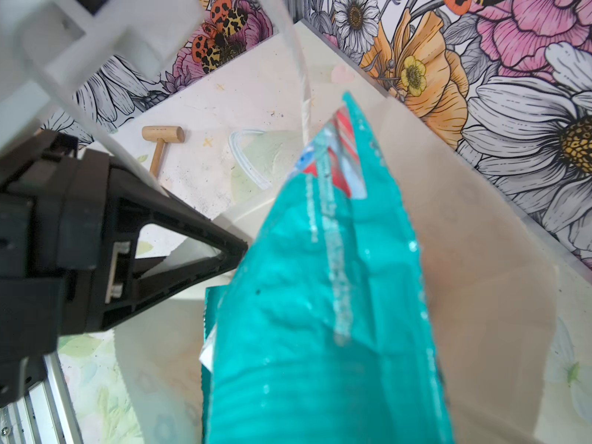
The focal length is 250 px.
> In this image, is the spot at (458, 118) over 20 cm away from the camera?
Yes
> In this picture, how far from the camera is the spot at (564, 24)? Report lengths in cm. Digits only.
29.0
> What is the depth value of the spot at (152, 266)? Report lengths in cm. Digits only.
13.5
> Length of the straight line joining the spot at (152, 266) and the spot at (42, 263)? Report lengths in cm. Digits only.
6.7
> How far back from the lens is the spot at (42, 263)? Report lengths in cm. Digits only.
6.9
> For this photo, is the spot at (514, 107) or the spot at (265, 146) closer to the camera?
spot at (514, 107)
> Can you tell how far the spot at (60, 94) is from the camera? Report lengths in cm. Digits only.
7.7
